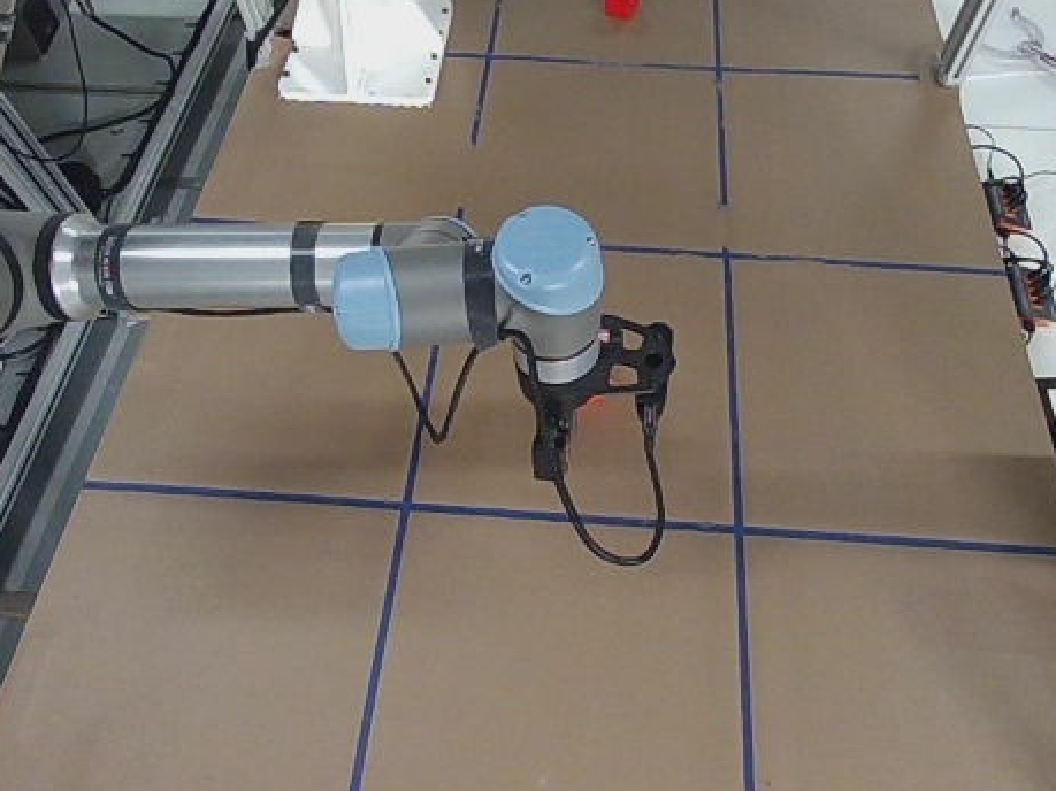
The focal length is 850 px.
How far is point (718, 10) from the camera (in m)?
1.558
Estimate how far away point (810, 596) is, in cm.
96.6
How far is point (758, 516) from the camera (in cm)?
101.8
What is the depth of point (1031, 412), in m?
1.098
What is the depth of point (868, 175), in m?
1.329
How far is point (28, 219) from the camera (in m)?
0.718
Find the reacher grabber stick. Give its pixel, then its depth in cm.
(1034, 47), 164.5 cm
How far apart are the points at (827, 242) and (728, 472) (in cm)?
40.0
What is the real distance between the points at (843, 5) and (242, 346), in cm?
119.5
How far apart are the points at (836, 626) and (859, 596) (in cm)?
4.6
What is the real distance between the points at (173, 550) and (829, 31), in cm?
131.6
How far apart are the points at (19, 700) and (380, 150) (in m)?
0.840
